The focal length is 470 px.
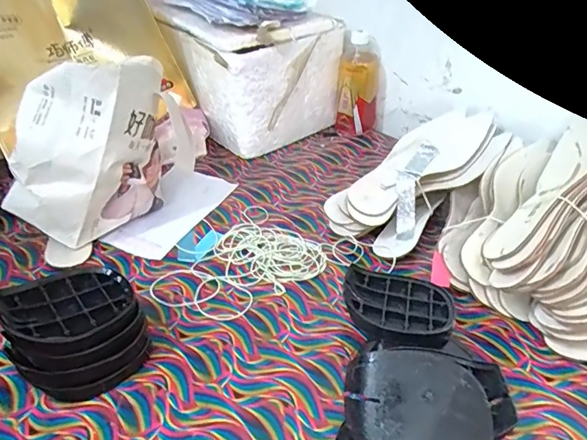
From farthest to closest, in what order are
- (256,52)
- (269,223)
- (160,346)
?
(256,52), (269,223), (160,346)

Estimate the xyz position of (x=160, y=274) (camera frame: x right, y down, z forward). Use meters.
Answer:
(-0.172, 0.071, 0.604)

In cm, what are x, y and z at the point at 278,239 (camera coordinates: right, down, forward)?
(-2.1, 2.8, 65.6)

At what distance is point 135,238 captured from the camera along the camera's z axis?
0.682 meters

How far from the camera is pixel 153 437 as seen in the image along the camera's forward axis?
43.2 cm

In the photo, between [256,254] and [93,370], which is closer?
[93,370]

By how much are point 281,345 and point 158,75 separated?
0.399 m

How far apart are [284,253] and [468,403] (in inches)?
12.31

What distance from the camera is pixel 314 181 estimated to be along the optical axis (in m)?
0.789

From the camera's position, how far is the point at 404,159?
691 millimetres

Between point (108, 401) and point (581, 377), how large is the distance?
481 millimetres

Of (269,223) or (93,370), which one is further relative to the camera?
(269,223)

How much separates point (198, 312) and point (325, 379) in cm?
17.1

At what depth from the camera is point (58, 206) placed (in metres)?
0.601

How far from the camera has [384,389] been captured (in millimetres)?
389

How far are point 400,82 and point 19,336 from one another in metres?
0.737

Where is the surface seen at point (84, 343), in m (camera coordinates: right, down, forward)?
(-0.198, 0.117, 0.440)

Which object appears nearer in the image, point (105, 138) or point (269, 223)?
point (105, 138)

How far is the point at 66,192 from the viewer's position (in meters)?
0.599

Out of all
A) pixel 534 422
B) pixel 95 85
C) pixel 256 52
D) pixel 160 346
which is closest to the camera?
pixel 534 422

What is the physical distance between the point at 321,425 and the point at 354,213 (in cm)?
29.9

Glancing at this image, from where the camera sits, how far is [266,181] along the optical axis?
78.9 cm

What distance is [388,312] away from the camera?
50.4 cm
